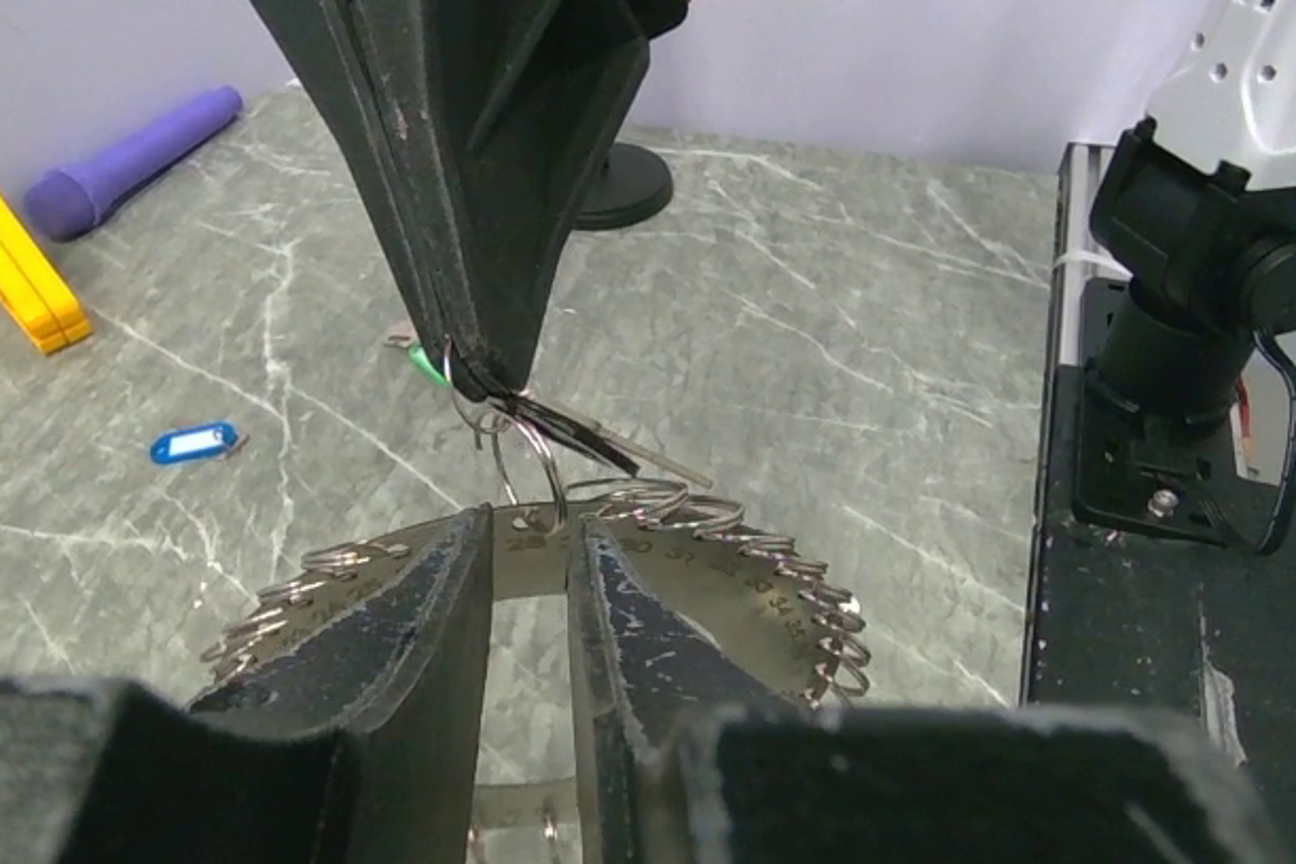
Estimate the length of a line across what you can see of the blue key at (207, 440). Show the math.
True size ≈ 5.2 cm
Endpoints: (148, 453), (240, 434)
Size in pixels = √((240 − 148)² + (453 − 434)²) = 94 px
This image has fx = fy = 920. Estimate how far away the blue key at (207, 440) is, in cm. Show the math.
Depth = focal length × true size / size in pixels = 920 × 5.2 / 94 = 50.9 cm
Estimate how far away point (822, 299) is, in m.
0.574
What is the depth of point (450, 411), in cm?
52.5
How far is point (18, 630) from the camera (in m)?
0.434
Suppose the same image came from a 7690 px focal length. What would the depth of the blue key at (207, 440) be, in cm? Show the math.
Depth = focal length × true size / size in pixels = 7690 × 5.2 / 94 = 425.4 cm
